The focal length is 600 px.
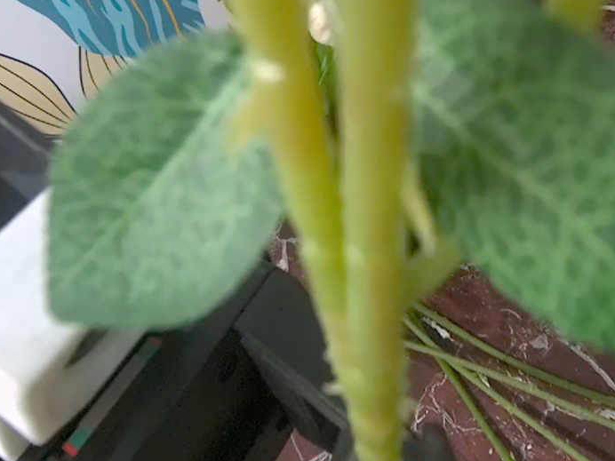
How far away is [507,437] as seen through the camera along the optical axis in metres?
0.436

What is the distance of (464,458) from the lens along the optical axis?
1.469 ft

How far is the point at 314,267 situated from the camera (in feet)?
0.248

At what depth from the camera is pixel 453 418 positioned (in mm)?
465

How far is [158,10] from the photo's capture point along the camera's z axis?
775mm

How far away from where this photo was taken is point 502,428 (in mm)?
441

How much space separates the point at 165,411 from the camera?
0.158 m

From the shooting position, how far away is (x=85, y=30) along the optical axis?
0.744 meters

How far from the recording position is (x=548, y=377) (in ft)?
1.429
